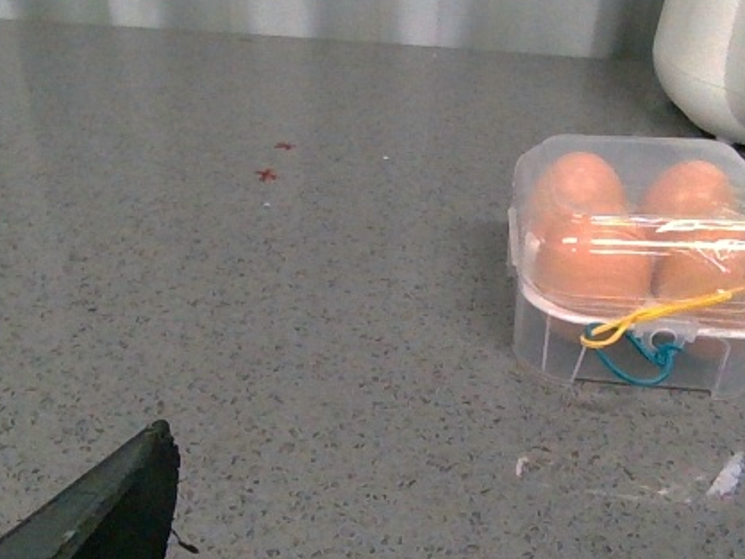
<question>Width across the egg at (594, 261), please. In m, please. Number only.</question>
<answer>0.040</answer>
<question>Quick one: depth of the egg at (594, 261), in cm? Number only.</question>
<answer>24.5</answer>
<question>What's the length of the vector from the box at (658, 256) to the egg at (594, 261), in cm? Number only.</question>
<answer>2.2</answer>
